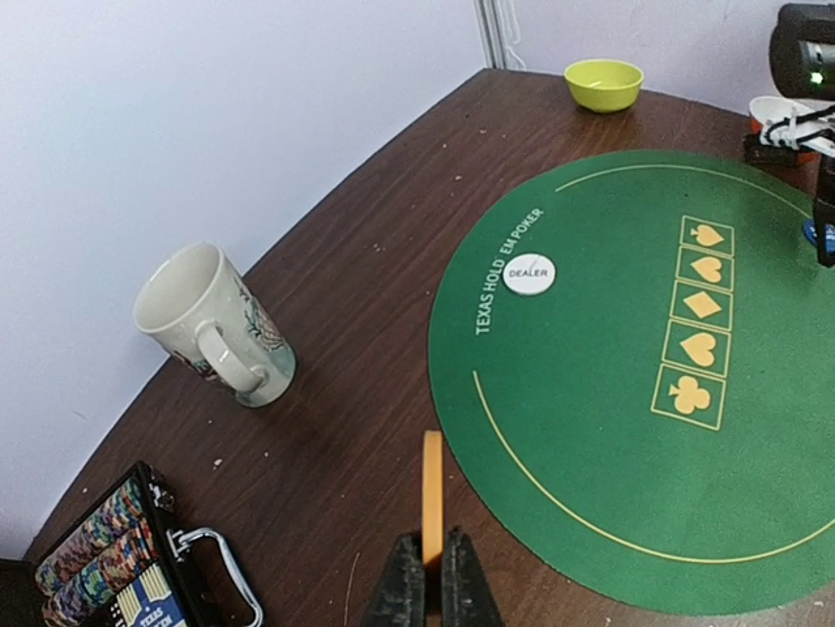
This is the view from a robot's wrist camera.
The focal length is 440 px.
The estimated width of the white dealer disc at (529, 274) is 4.8 cm.
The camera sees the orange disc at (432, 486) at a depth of 9.3 cm.
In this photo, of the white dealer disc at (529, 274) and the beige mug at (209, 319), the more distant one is the white dealer disc.
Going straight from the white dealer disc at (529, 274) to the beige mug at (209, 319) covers 27.1 cm.
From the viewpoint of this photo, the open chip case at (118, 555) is 27.5 cm away.
